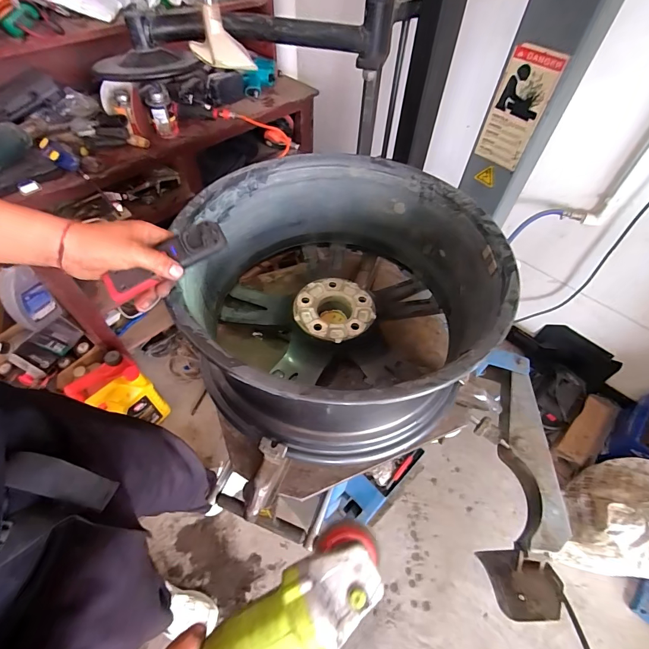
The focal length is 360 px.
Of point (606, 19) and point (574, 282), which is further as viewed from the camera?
point (574, 282)

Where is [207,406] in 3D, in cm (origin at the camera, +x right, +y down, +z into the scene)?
(-46.1, 32.5, 141.5)

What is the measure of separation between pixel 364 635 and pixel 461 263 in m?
1.07

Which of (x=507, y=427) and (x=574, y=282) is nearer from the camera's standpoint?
(x=507, y=427)

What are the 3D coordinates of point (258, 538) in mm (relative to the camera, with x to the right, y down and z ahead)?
(-213, 685, 1151)

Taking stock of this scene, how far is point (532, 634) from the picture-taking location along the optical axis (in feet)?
3.40

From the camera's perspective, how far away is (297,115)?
128.3cm

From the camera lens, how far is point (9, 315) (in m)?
1.15

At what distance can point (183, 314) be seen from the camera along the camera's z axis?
44.8cm

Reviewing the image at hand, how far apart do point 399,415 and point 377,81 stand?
768 mm

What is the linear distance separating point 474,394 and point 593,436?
1.05 meters

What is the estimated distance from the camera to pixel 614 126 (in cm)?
101.8

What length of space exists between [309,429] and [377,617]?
0.89 metres

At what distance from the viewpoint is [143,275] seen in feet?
1.42

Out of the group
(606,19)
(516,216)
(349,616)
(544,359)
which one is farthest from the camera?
(544,359)

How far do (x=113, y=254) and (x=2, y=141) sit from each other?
0.73 metres

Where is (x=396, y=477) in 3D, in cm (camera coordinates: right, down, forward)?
(16.3, 34.9, 81.8)

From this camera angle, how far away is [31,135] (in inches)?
34.72

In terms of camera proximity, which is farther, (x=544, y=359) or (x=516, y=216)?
(x=544, y=359)

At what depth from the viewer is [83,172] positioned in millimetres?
902

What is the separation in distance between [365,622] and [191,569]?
1.786 ft

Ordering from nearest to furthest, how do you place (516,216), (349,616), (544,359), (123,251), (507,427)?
(349,616) < (123,251) < (507,427) < (516,216) < (544,359)

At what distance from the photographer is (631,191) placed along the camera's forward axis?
3.440 feet
